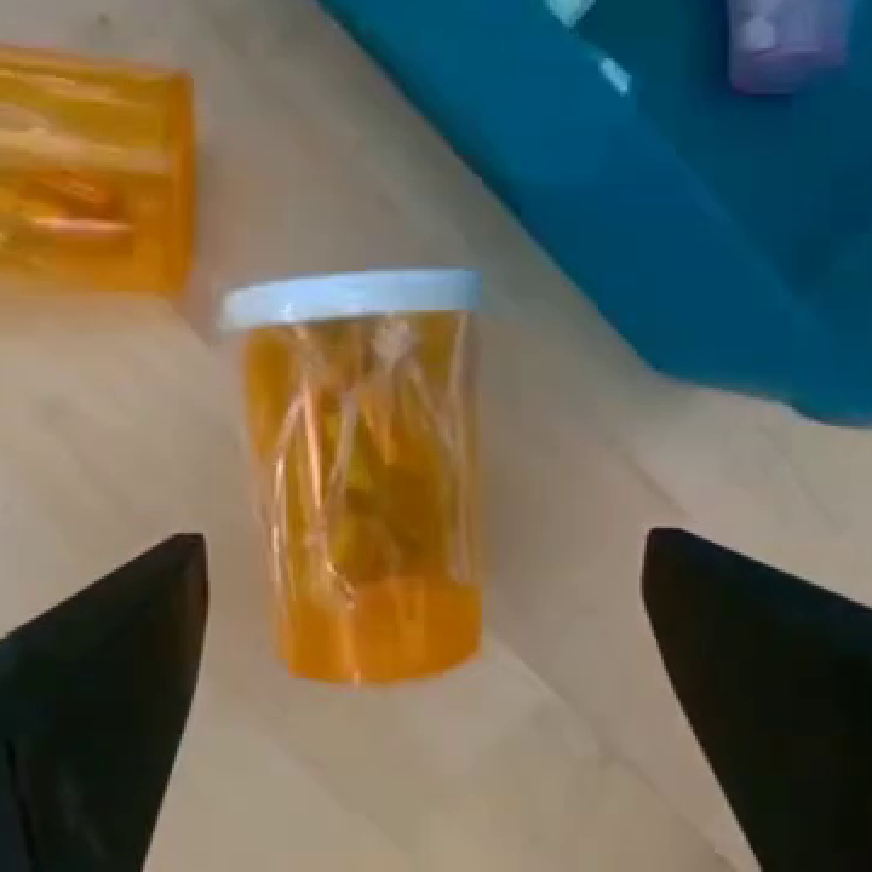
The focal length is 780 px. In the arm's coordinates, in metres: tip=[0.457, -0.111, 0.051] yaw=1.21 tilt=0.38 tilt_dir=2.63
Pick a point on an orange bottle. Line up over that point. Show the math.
Orange bottle: pixel (364, 473)
Going straight down, the gripper lands at: (428, 547)
Gap right in the picture ≈ -0.011 m
Gap up in the picture ≈ 0.012 m
Picture right, in the arm's axes = (cos(yaw), sin(yaw)) = (cos(1.21), sin(1.21)) = (0.353, 0.936)
Picture up, in the arm's axes = (-sin(yaw), cos(yaw)) = (-0.936, 0.353)
Move = gap right · picture right + gap up · picture up = -0.011 · (0.353, 0.936) + 0.012 · (-0.936, 0.353) = (-0.015, -0.006) m
New position = tip + move = (0.457, -0.111) + (-0.015, -0.006) = (0.442, -0.117) m
Length of the move = √((-0.015)² + (-0.006)²) = 0.016 m
Lined up before moving (within 0.02 m)? 0.016 < 0.02, so yes
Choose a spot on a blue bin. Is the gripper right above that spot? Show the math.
Blue bin: pixel (851, 219)
Going straight down, the gripper lands at: (428, 547)
Gap right in the picture ≈ 0.100 m
Gap up in the picture ≈ 0.067 m
Picture right, in the arm's axes = (cos(yaw), sin(yaw)) = (cos(1.21), sin(1.21)) = (0.353, 0.936)
Picture up, in the arm's axes = (-sin(yaw), cos(yaw)) = (-0.936, 0.353)
Move = gap right · picture right + gap up · picture up = 0.100 · (0.353, 0.936) + 0.067 · (-0.936, 0.353) = (-0.027, 0.117) m
New position = tip + move = (0.457, -0.111) + (-0.027, 0.117) = (0.430, 0.006) m
Length of the move = √((-0.027)² + 0.117²) = 0.120 m
Lined up (within 0.02 m)? 0.120 ≥ 0.02, so no
